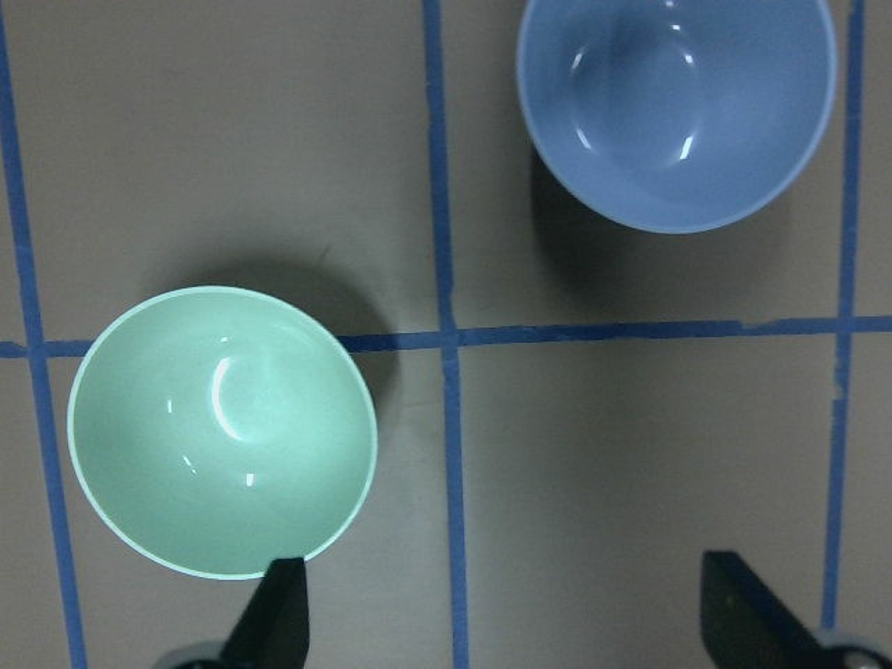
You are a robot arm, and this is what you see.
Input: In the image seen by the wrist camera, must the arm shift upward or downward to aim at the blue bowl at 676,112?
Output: up
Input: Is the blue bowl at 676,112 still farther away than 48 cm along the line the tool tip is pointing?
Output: No
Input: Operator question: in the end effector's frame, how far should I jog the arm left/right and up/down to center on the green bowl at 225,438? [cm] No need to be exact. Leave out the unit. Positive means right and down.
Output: (-15, +3)
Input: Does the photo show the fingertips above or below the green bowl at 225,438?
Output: Below
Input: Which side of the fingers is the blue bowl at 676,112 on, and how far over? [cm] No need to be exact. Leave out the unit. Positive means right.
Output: +11
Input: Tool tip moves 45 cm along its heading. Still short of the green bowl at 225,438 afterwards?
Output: No
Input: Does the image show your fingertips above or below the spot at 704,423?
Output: Below
